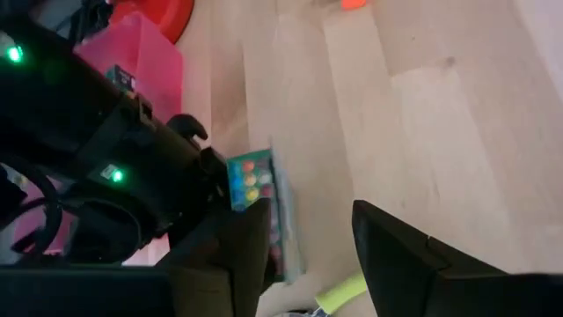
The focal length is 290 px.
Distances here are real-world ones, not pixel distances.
Please estimate how far the spot at (486, 111) lies from the spot at (466, 143). Answer: Roughly 0.027 meters.
What's the distance from my viewpoint to the spot at (307, 220)? Answer: Roughly 0.238 meters.
What is the Euclidean distance between the spot at (339, 213) and the spot at (307, 220)? Answer: Roughly 0.028 meters.
Roughly how much farther back than the spot at (387, 267) is the spot at (25, 34)? Answer: Roughly 0.036 meters.
What distance separates the spot at (361, 256) from the spot at (387, 267)? Answer: Roughly 0.019 meters.
